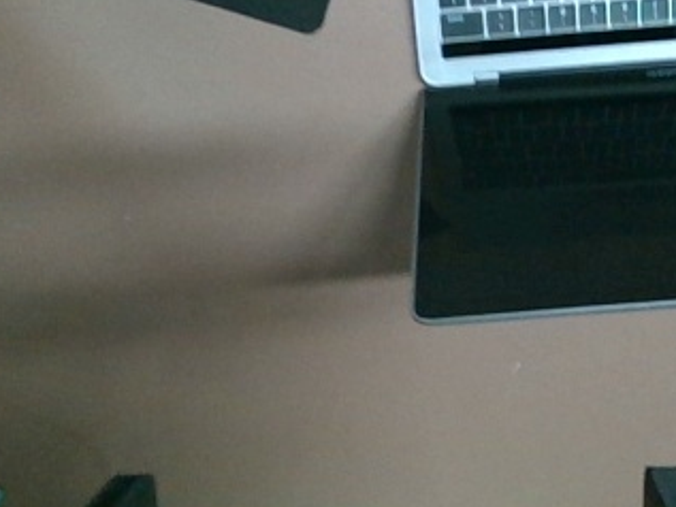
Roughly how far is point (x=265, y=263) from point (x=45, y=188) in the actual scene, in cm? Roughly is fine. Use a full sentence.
The vector from point (x=265, y=263) to point (x=45, y=188) has a length of 15 centimetres.
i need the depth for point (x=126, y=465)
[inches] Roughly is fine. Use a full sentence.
Point (x=126, y=465) has a depth from the camera of 25 inches.
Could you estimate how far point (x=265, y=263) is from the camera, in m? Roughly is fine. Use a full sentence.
The camera is separated from point (x=265, y=263) by 0.57 metres.
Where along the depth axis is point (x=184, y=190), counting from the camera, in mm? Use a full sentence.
Point (x=184, y=190) is at a depth of 562 millimetres.
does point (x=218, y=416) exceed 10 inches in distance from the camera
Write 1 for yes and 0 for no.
1
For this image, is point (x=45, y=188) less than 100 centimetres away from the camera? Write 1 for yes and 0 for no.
1
